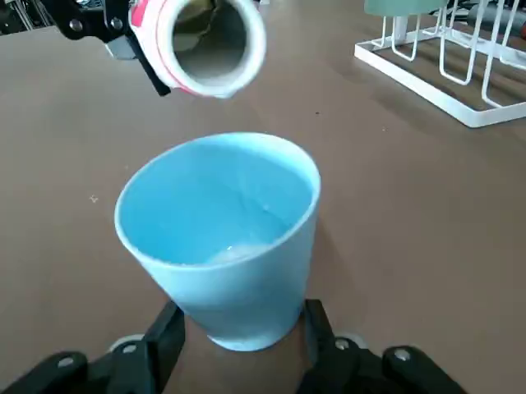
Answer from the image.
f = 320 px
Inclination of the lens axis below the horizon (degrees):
41
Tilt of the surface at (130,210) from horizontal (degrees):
83
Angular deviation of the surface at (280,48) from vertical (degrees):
90
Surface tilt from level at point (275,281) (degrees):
84
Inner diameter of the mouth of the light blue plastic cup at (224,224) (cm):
6.9
